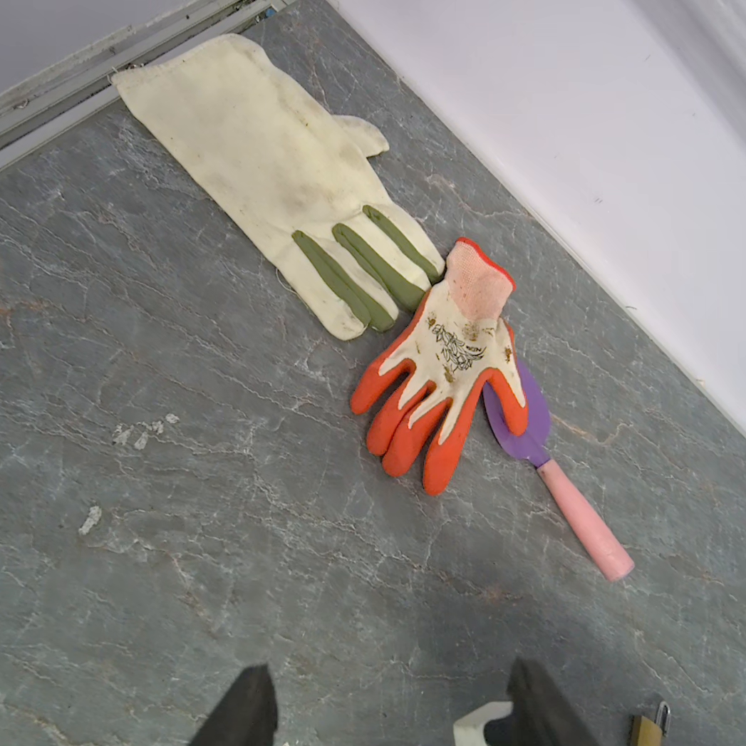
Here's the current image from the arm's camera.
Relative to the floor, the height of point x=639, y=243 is 41 millimeters.
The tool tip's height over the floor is 214 millimeters.
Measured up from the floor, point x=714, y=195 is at 118 millimeters.
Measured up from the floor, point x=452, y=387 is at 22 millimeters.
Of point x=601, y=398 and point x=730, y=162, point x=601, y=398 is lower.
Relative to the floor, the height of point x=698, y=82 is 159 millimeters.
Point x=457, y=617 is 0 millimeters above the floor.
